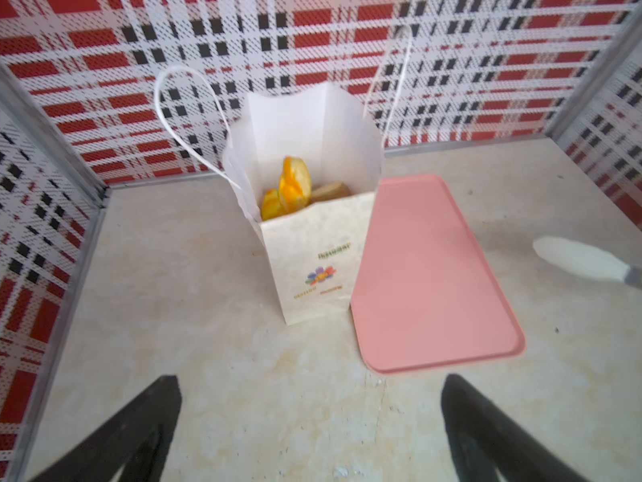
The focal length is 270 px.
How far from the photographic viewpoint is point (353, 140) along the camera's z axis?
0.365 meters

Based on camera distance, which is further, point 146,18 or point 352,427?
point 146,18

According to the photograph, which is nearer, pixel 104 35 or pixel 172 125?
pixel 104 35

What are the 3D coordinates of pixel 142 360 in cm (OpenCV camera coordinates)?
(-28.6, 17.8, 41.7)

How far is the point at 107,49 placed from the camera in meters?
0.434

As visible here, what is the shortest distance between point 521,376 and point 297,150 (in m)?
0.475

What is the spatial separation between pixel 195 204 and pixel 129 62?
26.1 cm

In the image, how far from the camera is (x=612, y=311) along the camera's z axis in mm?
493

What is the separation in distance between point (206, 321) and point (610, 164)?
96.3 cm

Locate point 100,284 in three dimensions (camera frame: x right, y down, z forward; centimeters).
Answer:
(-41.0, 7.5, 48.0)

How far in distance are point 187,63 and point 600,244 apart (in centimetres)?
86.4

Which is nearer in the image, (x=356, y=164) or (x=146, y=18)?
(x=356, y=164)

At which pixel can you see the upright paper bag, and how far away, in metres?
(313, 258), 0.303 metres

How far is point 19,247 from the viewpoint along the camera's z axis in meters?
0.435

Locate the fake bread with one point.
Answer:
[293,184]

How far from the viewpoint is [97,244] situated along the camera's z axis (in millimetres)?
525

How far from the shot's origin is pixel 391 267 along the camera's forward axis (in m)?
0.518

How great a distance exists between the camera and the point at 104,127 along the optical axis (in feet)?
1.740

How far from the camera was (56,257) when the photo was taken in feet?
1.661
